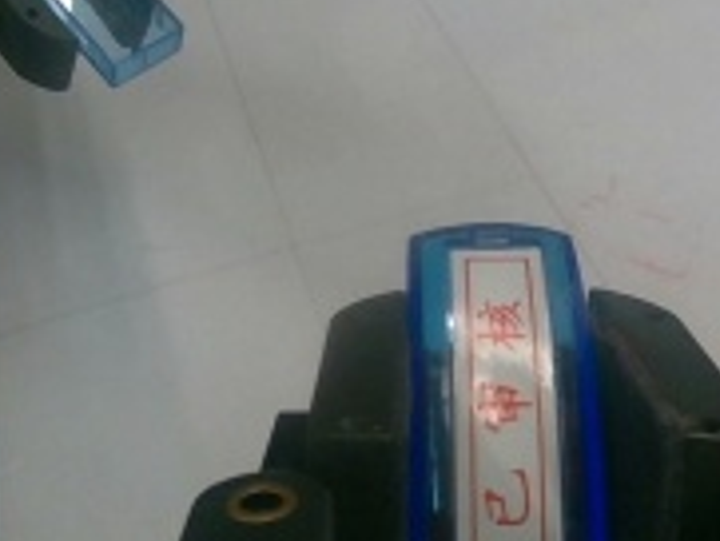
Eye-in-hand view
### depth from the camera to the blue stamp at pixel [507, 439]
I'd estimate 0.084 metres.

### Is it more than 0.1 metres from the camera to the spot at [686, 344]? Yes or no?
no

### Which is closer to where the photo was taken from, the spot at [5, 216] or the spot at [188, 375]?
That's the spot at [188, 375].

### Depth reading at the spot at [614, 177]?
Its depth is about 0.314 metres.

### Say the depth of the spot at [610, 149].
That's 0.323 metres.

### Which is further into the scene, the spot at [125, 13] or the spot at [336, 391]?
The spot at [125, 13] is the farther one.

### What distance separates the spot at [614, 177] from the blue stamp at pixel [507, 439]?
Estimated: 0.248 metres.

